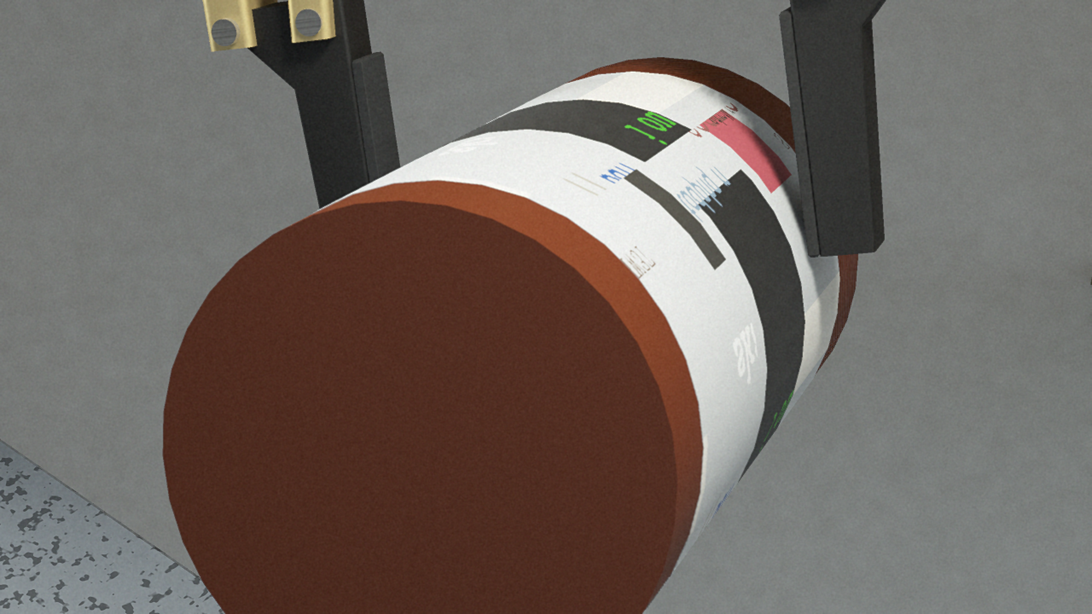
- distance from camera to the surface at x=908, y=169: 233 centimeters
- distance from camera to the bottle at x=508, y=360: 33 centimeters
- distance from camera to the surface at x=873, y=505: 200 centimeters
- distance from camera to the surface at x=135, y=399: 209 centimeters
